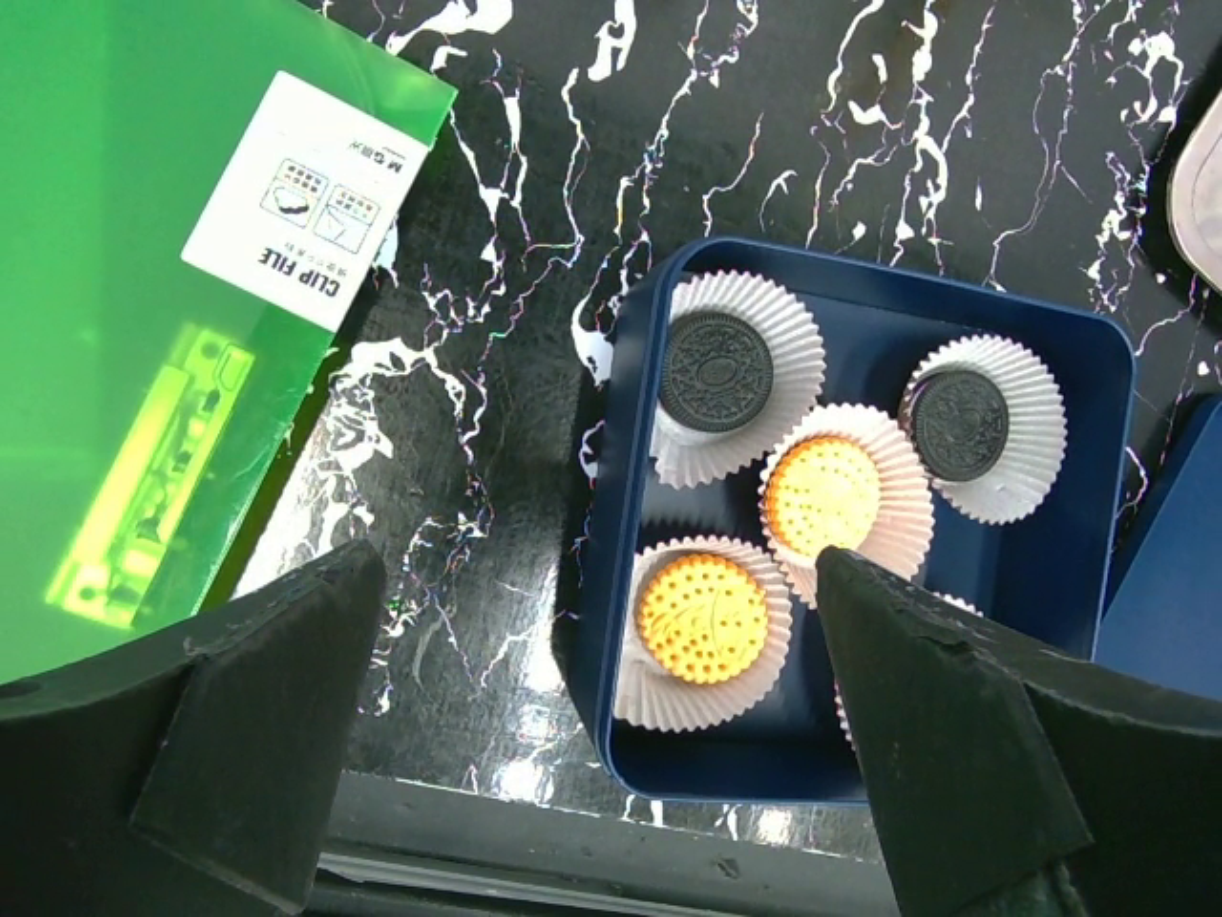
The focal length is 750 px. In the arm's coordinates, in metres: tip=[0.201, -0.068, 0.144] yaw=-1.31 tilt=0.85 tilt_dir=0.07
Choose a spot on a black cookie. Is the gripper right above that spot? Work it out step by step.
Black cookie: pixel (718, 362)
Going straight down, the gripper lands at: (528, 504)
Offset right in the image ≈ 0.070 m
Offset up in the image ≈ 0.055 m
Image right, in the arm's axes = (cos(yaw), sin(yaw)) = (cos(-1.31), sin(-1.31)) = (0.258, -0.966)
Image up, in the arm's axes = (-sin(yaw), cos(yaw)) = (0.966, 0.258)
Move = offset right · image right + offset up · image up = 0.070 · (0.258, -0.966) + 0.055 · (0.966, 0.258) = (0.071, -0.053) m
New position = tip + move = (0.201, -0.068) + (0.071, -0.053) = (0.272, -0.121) m
Distance to move = √(0.071² + (-0.053)²) = 0.089 m
Lined up (within 0.02 m)? 0.089 ≥ 0.02, so no
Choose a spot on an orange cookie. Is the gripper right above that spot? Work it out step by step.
Orange cookie: pixel (701, 612)
Going straight down, the gripper lands at: (528, 504)
Offset right in the image ≈ 0.063 m
Offset up in the image ≈ -0.040 m
Image right, in the arm's axes = (cos(yaw), sin(yaw)) = (cos(-1.31), sin(-1.31)) = (0.258, -0.966)
Image up, in the arm's axes = (-sin(yaw), cos(yaw)) = (0.966, 0.258)
Move = offset right · image right + offset up · image up = 0.063 · (0.258, -0.966) + (-0.040) · (0.966, 0.258) = (-0.022, -0.071) m
New position = tip + move = (0.201, -0.068) + (-0.022, -0.071) = (0.179, -0.139) m
Distance to move = √((-0.022)² + (-0.071)²) = 0.074 m
Lined up (within 0.02 m)? 0.074 ≥ 0.02, so no
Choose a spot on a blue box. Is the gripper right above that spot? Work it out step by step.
Blue box: pixel (1033, 572)
Going straight down, the gripper lands at: (528, 504)
Offset right in the image ≈ 0.205 m
Offset up in the image ≈ -0.027 m
Image right, in the arm's axes = (cos(yaw), sin(yaw)) = (cos(-1.31), sin(-1.31)) = (0.258, -0.966)
Image up, in the arm's axes = (-sin(yaw), cos(yaw)) = (0.966, 0.258)
Move = offset right · image right + offset up · image up = 0.205 · (0.258, -0.966) + (-0.027) · (0.966, 0.258) = (0.027, -0.205) m
New position = tip + move = (0.201, -0.068) + (0.027, -0.205) = (0.228, -0.273) m
Distance to move = √(0.027² + (-0.205)²) = 0.207 m
Lined up (within 0.02 m)? 0.207 ≥ 0.02, so no
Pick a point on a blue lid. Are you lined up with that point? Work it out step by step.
Blue lid: pixel (1159, 631)
Going straight down, the gripper lands at: (528, 504)
Offset right in the image ≈ 0.299 m
Offset up in the image ≈ -0.062 m
Image right, in the arm's axes = (cos(yaw), sin(yaw)) = (cos(-1.31), sin(-1.31)) = (0.258, -0.966)
Image up, in the arm's axes = (-sin(yaw), cos(yaw)) = (0.966, 0.258)
Move = offset right · image right + offset up · image up = 0.299 · (0.258, -0.966) + (-0.062) · (0.966, 0.258) = (0.017, -0.305) m
New position = tip + move = (0.201, -0.068) + (0.017, -0.305) = (0.218, -0.373) m
Distance to move = √(0.017² + (-0.305)²) = 0.305 m
Lined up (within 0.02 m)? 0.305 ≥ 0.02, so no
